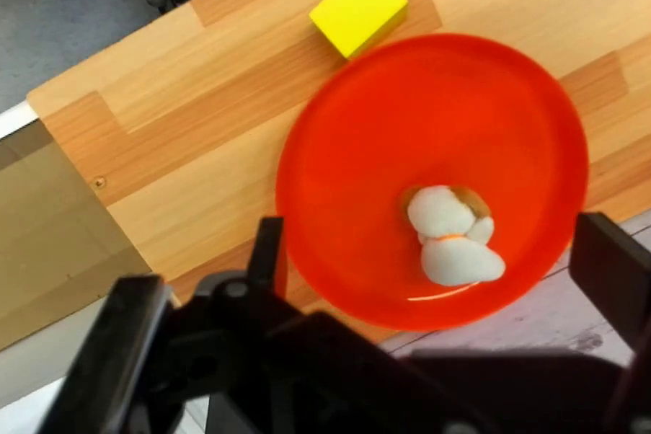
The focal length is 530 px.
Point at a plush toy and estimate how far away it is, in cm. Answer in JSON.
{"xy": [448, 216], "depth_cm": 29.1}
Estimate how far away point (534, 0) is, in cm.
29.8
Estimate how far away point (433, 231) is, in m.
0.293
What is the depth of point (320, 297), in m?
0.350
